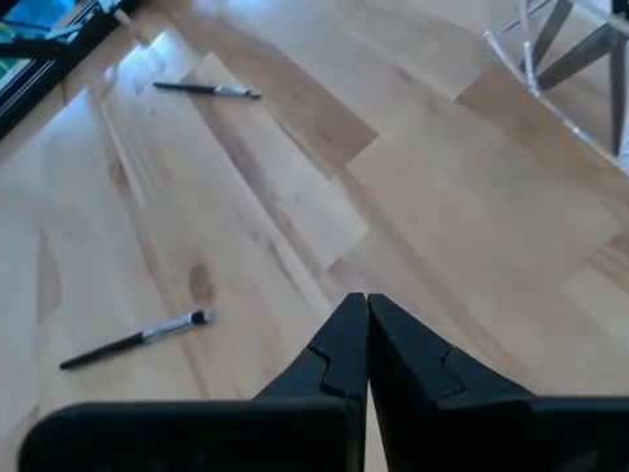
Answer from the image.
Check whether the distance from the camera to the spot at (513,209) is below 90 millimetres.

No.

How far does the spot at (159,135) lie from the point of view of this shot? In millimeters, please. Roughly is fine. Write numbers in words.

Three hundred ninety-two millimetres.

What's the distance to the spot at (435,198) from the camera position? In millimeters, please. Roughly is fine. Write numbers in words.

Two hundred twenty-nine millimetres.

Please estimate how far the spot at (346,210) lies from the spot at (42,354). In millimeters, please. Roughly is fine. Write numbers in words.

Two hundred sixty-nine millimetres.

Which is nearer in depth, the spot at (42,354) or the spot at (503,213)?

The spot at (503,213).

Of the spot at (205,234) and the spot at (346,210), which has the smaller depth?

The spot at (346,210).

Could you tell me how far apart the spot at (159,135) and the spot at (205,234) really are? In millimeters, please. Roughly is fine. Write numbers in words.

One hundred forty millimetres.

